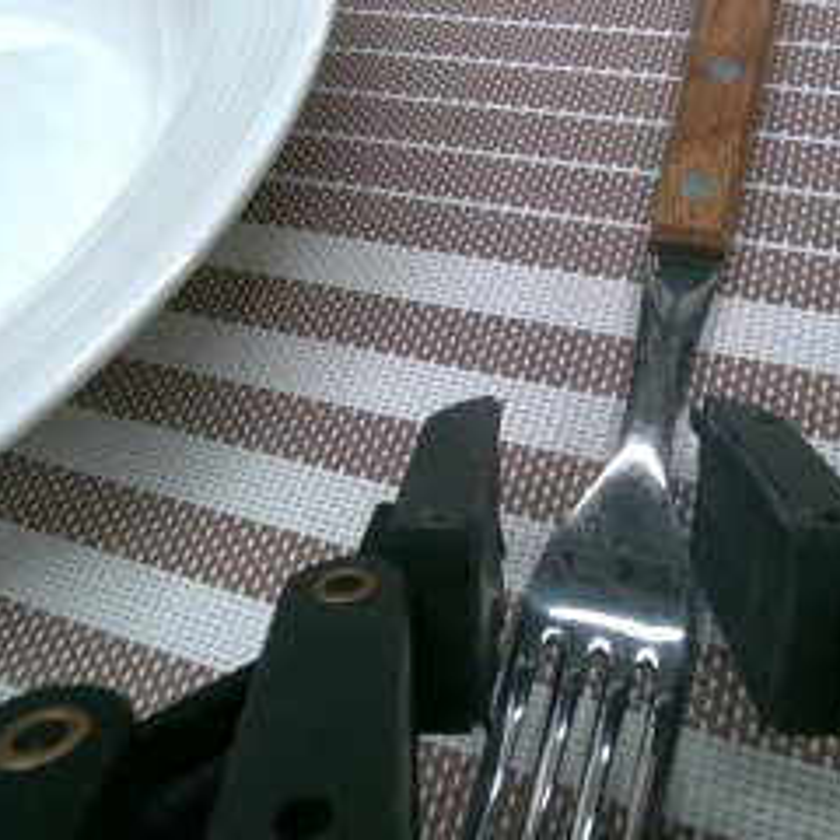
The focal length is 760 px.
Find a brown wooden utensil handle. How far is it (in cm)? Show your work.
Location: (729, 61)
Edge pixels: (677, 118), (749, 133)
Apparent span = sqrt((749 - 677)^2 + (133 - 118)^2) = 74 px
Real span ≈ 1.3 cm
Distance = focal length * real span / apparent span = 760 * 1.3 / 74 = 13.4 cm
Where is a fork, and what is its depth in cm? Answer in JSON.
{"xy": [603, 624], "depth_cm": 8.7}
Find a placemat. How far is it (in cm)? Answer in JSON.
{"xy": [414, 285], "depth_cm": 13.9}
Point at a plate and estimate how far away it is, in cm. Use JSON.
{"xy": [36, 138], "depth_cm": 16.3}
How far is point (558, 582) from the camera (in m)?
0.09
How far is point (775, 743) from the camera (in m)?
0.10
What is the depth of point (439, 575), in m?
0.07
